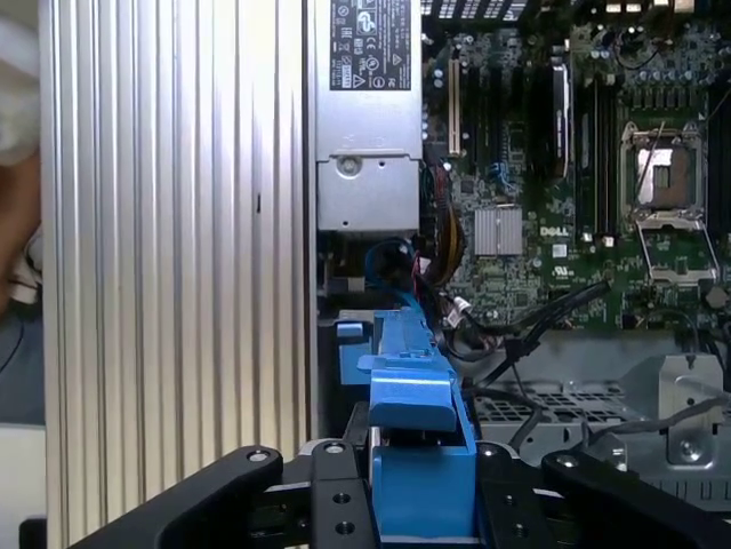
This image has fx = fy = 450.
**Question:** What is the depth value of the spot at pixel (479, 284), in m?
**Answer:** about 0.424m

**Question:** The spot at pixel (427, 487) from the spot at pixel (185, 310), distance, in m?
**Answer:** about 0.392m

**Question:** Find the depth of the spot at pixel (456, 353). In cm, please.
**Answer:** about 42.2cm

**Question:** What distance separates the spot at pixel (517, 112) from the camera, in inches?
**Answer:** about 16.4in

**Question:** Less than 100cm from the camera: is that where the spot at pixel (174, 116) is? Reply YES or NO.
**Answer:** YES

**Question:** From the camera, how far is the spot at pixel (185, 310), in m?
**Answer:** about 0.444m

